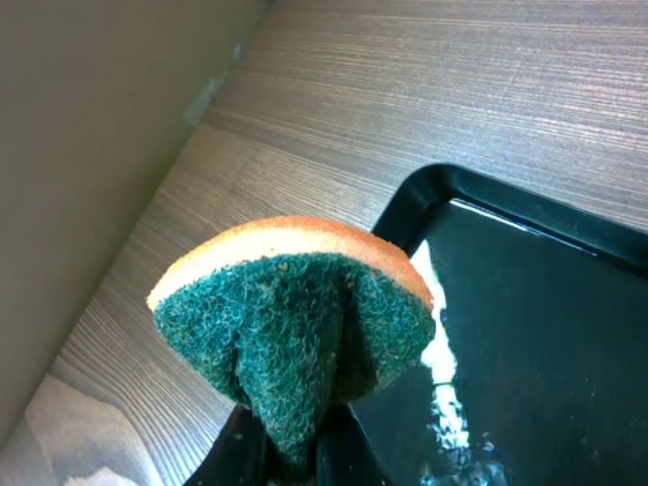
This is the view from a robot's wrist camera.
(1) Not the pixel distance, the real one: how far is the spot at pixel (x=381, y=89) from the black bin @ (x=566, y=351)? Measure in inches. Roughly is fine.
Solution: 9
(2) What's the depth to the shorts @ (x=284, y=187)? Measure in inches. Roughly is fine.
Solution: No shorts visible.
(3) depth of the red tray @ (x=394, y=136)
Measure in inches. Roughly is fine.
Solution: No red tray visible.
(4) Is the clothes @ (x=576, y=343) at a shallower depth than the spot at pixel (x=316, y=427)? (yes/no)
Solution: Not visible.
